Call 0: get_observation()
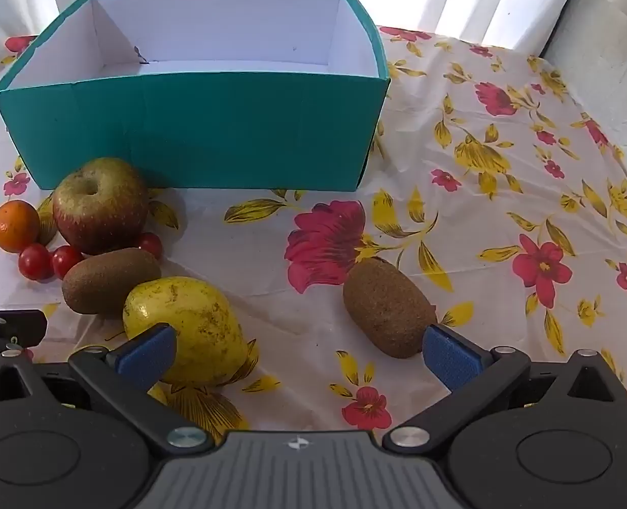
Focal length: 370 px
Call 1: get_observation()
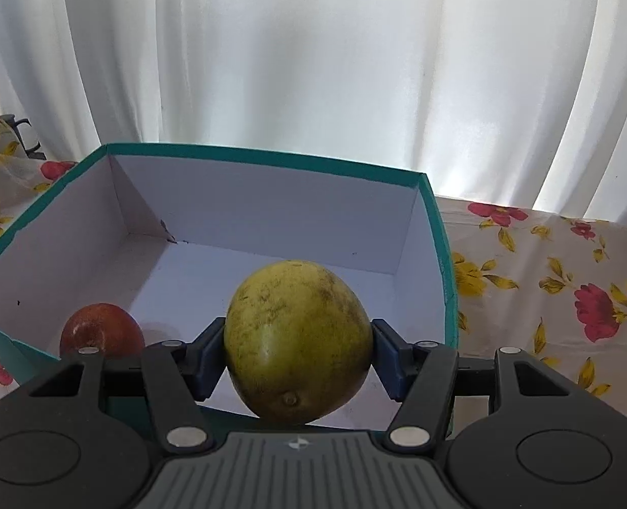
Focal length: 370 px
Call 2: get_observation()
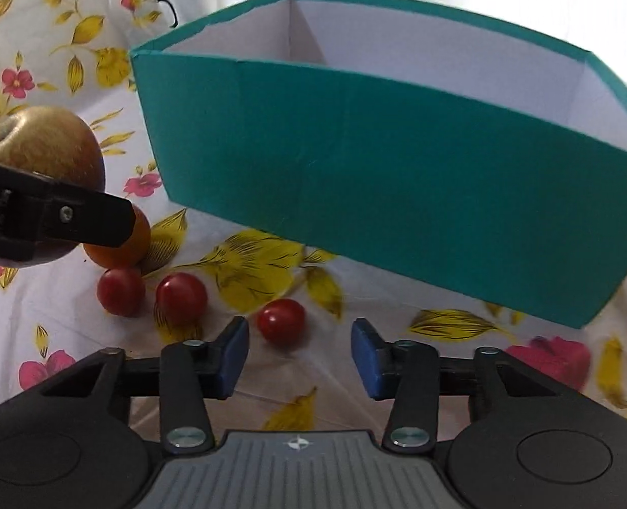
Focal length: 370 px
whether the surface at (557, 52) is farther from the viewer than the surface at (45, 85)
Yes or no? no
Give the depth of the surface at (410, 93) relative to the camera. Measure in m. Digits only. 0.129
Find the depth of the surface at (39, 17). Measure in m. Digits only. 0.287
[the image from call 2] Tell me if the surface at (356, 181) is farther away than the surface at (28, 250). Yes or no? yes
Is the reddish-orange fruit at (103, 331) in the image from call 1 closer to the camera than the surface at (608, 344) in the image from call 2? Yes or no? no
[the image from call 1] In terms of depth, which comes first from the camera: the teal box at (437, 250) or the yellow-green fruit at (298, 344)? yellow-green fruit
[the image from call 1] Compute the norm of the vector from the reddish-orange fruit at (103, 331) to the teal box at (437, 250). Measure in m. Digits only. 0.218
